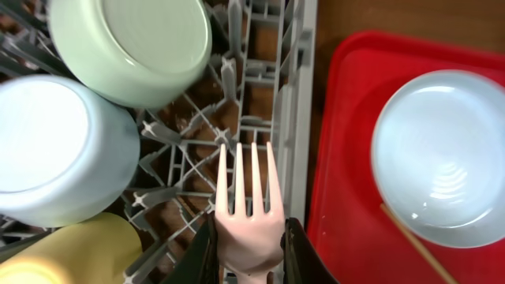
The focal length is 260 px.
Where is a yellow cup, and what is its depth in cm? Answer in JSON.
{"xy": [80, 252], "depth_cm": 16.4}
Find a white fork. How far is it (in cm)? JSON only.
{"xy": [249, 237], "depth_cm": 8.8}
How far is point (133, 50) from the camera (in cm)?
17.2
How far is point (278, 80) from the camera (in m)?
0.268
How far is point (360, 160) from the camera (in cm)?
28.1
